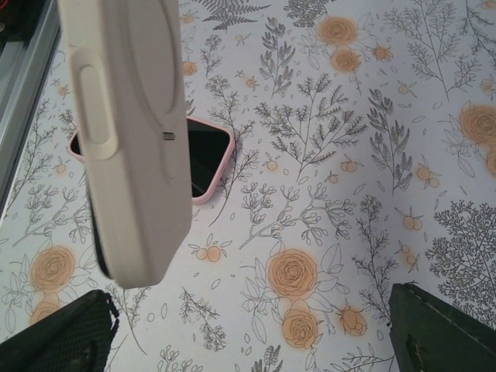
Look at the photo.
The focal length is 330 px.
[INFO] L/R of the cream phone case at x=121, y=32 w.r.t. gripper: Left.
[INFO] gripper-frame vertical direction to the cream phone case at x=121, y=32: Up.
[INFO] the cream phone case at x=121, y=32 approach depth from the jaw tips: 2 centimetres.
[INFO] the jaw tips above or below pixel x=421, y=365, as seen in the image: Above.
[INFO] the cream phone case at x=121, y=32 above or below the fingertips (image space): Above.
